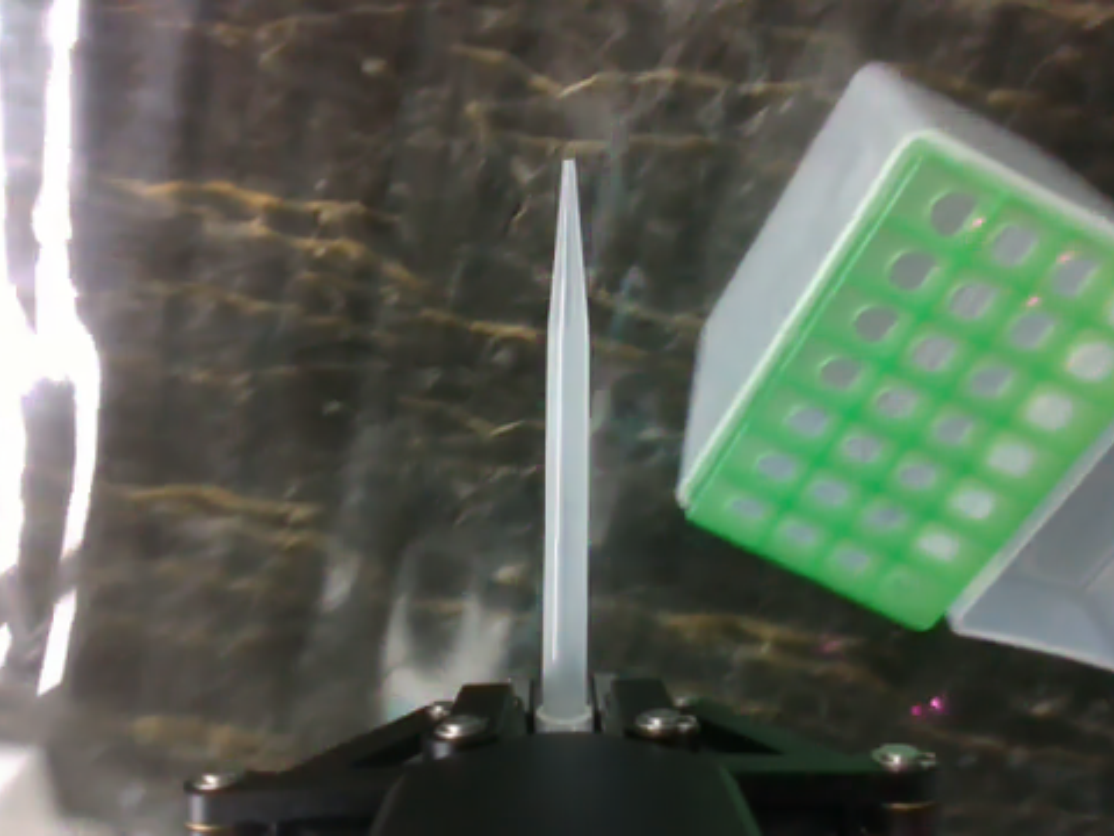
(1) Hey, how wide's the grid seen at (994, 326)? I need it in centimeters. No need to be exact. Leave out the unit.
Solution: 8
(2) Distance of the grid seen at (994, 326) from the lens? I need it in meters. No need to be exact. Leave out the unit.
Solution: 0.27
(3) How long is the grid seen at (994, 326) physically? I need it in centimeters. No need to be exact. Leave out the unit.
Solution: 12
